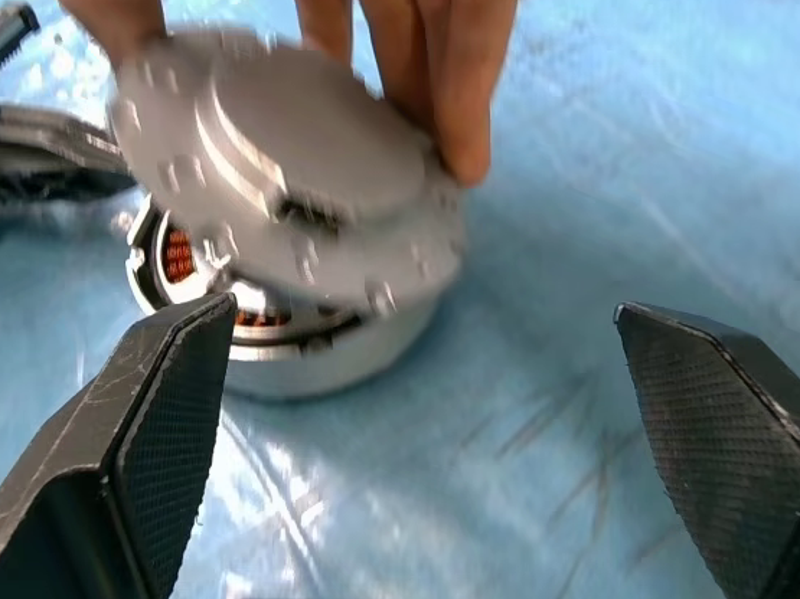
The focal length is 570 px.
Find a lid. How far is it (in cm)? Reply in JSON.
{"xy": [301, 185], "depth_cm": 10.8}
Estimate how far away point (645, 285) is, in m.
0.175
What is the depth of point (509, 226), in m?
0.196
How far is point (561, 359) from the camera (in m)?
0.162
